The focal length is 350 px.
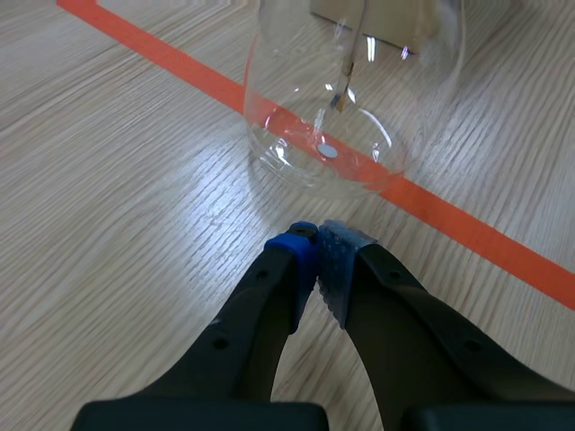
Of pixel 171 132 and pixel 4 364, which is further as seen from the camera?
pixel 171 132

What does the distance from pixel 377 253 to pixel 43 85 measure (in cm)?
22.0

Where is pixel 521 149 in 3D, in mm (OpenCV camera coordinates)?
(143, -46, 217)

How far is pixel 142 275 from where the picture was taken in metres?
0.154

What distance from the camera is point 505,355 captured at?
2.56 inches

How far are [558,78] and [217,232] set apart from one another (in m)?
0.274

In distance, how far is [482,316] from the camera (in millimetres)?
158

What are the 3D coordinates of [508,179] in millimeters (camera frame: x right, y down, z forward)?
(126, -25, 203)

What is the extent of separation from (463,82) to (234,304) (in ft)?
0.804

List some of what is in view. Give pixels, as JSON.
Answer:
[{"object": "thin rod", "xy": [345, 76]}]

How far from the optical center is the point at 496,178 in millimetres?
203

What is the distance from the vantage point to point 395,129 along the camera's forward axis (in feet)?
0.706

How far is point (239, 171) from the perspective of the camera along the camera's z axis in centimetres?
18.8

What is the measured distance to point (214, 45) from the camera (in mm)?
240

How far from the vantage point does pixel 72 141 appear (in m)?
0.187

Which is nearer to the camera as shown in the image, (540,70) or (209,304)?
(209,304)

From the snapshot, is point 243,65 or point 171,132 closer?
point 171,132

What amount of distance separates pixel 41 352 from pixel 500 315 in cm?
19.4
